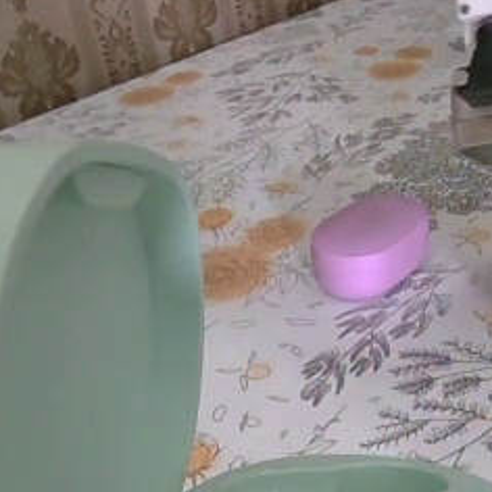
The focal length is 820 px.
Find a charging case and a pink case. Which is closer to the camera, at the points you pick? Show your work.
Charging case: at (32, 374), depth ≈ 6.4 cm
Pink case: at (370, 247), depth ≈ 33.8 cm
Compare the depths: 6.4 < 33.8
Answer: charging case
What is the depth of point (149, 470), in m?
0.09
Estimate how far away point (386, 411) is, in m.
0.29
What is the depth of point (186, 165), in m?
0.48
